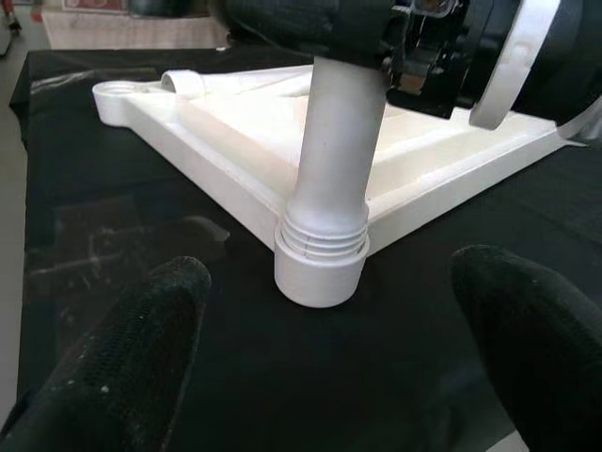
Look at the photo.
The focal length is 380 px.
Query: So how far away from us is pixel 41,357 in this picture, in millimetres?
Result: Approximately 164 millimetres
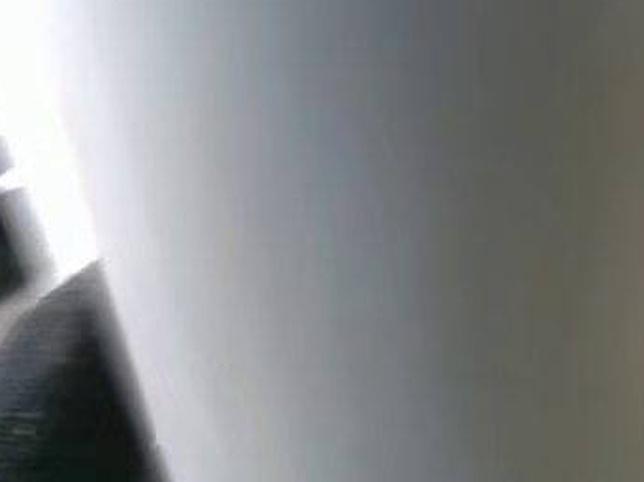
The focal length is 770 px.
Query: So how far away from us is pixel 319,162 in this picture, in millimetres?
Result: Approximately 52 millimetres
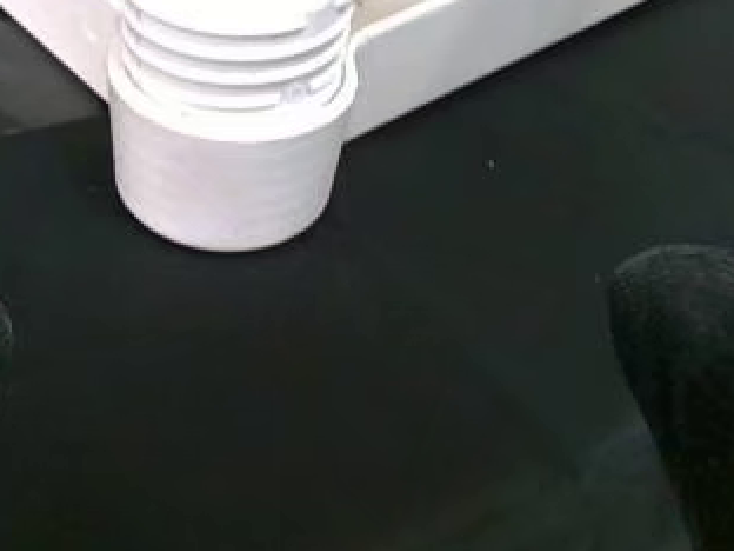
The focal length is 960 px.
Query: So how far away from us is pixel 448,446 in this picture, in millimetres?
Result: Approximately 185 millimetres
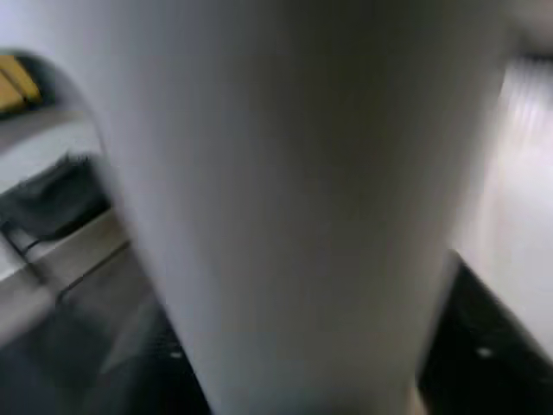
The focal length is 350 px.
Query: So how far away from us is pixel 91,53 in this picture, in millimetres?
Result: Approximately 45 millimetres
